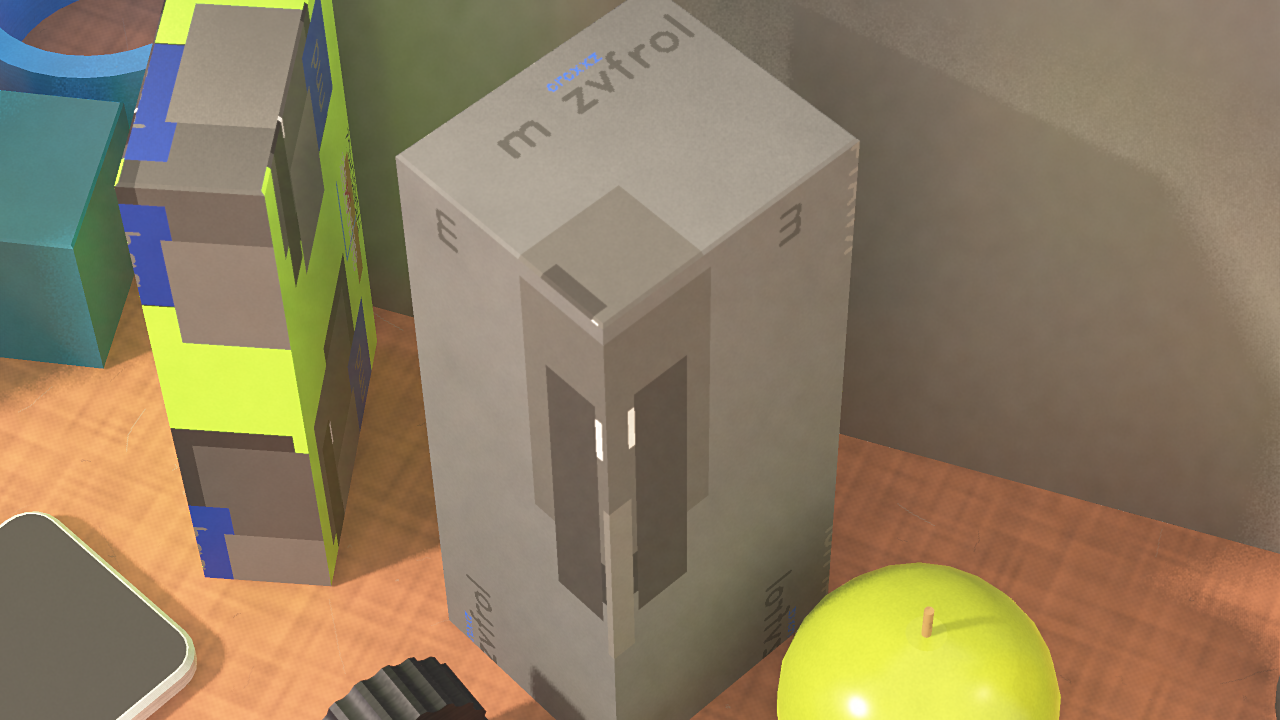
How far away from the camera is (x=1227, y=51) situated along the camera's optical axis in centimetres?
67.6

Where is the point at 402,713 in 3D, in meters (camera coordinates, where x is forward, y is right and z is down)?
(0.732, -0.059, 0.088)

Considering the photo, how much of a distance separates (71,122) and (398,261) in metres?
0.101

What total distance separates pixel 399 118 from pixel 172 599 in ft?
0.480

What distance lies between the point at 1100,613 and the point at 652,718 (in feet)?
0.428

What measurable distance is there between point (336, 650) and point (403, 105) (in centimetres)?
14.9

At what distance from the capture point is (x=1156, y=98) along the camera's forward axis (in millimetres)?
696

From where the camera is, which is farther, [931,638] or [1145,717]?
[1145,717]

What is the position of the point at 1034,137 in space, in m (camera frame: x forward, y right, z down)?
(0.720, 0.097, -0.054)

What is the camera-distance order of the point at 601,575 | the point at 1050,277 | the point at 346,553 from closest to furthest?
the point at 601,575 → the point at 1050,277 → the point at 346,553

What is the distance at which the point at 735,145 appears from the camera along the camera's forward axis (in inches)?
25.71

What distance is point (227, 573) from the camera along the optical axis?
2.655 ft

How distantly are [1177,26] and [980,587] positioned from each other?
15.2 cm

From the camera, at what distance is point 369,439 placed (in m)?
0.841

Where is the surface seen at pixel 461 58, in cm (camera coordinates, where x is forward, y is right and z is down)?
(77.1, -4.7, -7.9)

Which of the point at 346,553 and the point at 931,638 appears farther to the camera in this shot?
the point at 346,553

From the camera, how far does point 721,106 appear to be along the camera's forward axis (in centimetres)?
66.0

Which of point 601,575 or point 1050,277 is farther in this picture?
point 1050,277

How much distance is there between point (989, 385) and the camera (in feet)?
2.626

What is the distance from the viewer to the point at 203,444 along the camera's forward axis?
2.499ft

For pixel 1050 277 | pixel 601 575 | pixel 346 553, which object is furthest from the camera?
pixel 346 553

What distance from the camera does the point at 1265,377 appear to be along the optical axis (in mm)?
759

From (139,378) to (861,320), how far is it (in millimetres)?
214
